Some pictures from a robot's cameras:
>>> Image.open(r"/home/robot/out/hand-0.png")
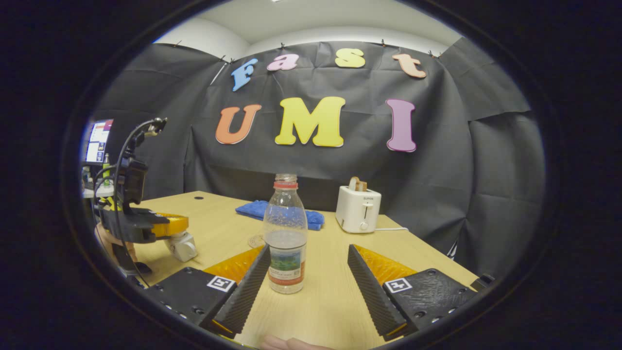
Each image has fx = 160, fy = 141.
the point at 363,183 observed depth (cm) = 57.1
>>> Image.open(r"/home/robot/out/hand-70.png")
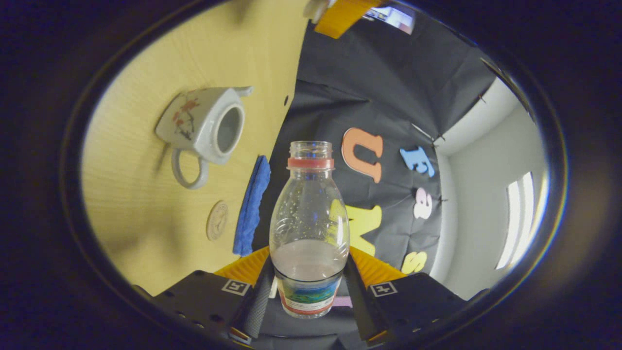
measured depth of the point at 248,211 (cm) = 43.1
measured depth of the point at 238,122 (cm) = 12.0
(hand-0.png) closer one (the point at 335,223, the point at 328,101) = point at 335,223
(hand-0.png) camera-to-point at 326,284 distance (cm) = 22.7
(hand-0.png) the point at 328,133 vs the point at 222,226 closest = point at 222,226
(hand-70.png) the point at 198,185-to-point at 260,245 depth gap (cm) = 53.4
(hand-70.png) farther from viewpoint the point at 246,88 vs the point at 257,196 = point at 257,196
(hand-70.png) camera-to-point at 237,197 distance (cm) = 39.1
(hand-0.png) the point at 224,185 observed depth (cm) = 89.6
